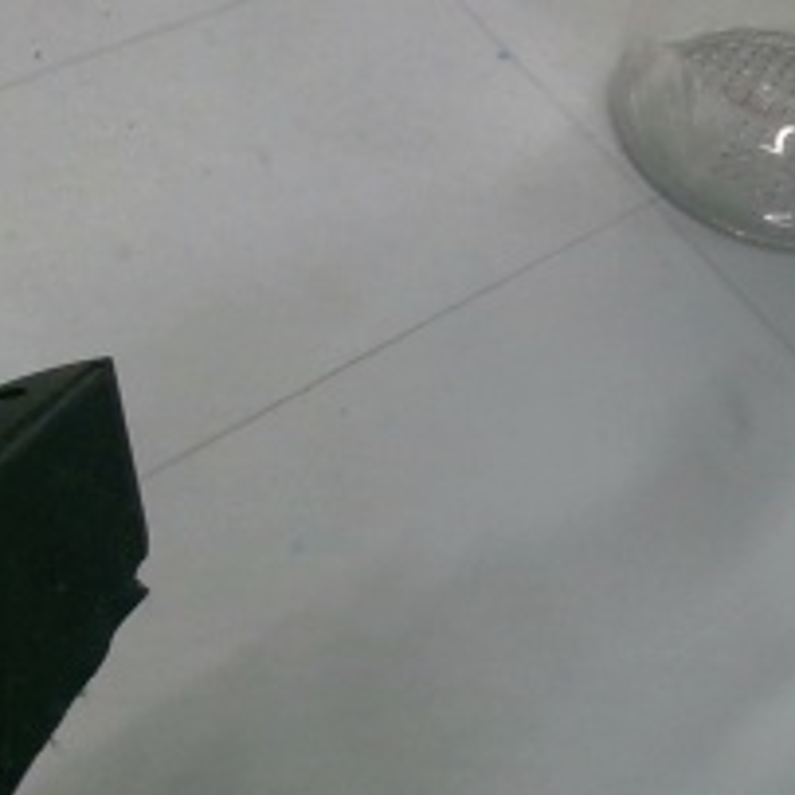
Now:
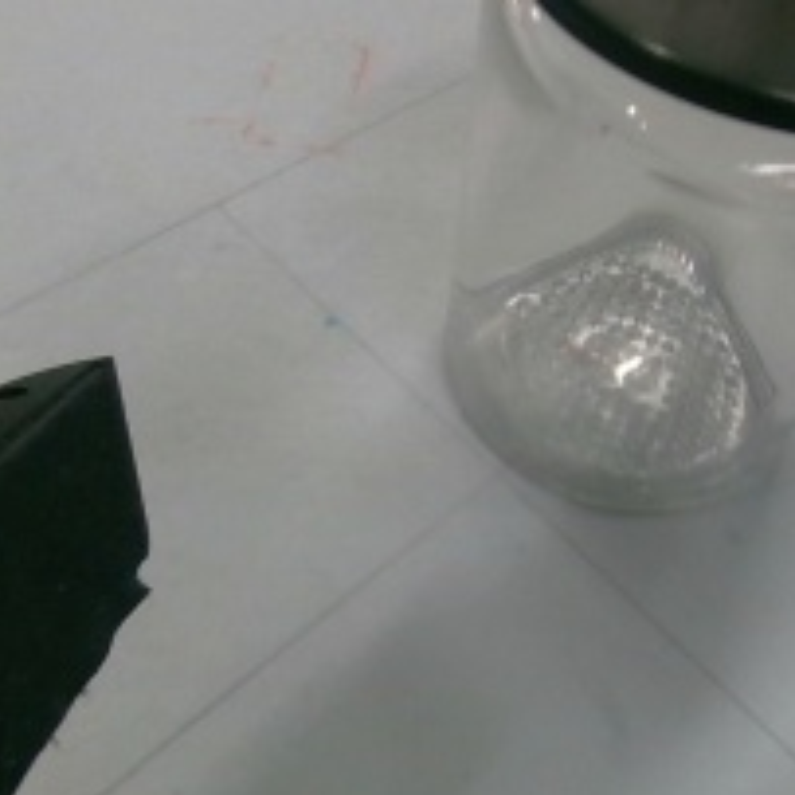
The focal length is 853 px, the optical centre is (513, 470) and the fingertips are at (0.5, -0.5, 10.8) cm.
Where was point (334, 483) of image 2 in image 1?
[497, 189]
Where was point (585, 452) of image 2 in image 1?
[736, 194]
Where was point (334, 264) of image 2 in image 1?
[511, 6]
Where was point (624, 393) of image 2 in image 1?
[778, 151]
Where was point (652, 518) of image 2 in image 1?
out of view
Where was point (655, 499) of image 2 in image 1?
out of view
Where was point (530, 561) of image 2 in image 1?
[672, 277]
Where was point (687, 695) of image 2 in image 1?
out of view
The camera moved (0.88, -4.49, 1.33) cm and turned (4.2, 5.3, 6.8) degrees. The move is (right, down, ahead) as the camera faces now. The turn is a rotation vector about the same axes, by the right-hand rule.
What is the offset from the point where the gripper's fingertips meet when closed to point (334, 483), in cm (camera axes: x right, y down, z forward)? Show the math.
In image 1: (497, 189)
Lens distortion: small
Corrected for the turn = (497, 189) rotated by (-4.2, -5.3, -6.8) degrees = (390, 263)
Shift in y = 263 − 483 = -220 px
Pixels from centre = 263 − 470 = -207 px
Depth = (focal length × move down − pixels from centre × move ahead) / shift = (853 × (-4.49) − (-207) × 1.33) / (-220) = (-3829.97 − (-275.31)) / (-220) = -3554.66 / (-220) = 16.2 cm
Right of the camera = (x − centre x) × depth / focal length = (334 − 513) × 16.2 / 853 = -3.4 cm
Down from the camera = (y − centre y) × depth / focal length = (483 − 470) × 16.2 / 853 = 0.2 cm
Offset = (right, down, depth) − fingertips = (-3.4, 0.2, 16.2) − (0.5, -0.5, 10.8) = (-3.9, 0.7, 5.4) cm
Between the fingers? no
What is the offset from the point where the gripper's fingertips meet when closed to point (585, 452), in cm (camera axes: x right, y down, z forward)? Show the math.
In image 1: (736, 194)
Lens distortion: small
Corrected for the turn = (736, 194) rotated by (-4.2, -5.3, -6.8) degrees = (621, 247)
Shift in y = 247 − 452 = -205 px
Pixels from centre = 247 − 470 = -223 px
Depth = (focal length × move down − pixels from centre × move ahead) / shift = (853 × (-4.49) − (-223) × 1.33) / (-205) = (-3829.97 − (-296.59)) / (-205) = -3533.38 / (-205) = 17.2 cm
Right of the camera = (x − centre x) × depth / focal length = (585 − 513) × 17.2 / 853 = 1.5 cm
Down from the camera = (y − centre y) × depth / focal length = (452 − 470) × 17.2 / 853 = -0.4 cm
Offset = (right, down, depth) − fingertips = (1.5, -0.4, 17.2) − (0.5, -0.5, 10.8) = (1.0, 0.1, 6.4) cm
Between the fingers? no
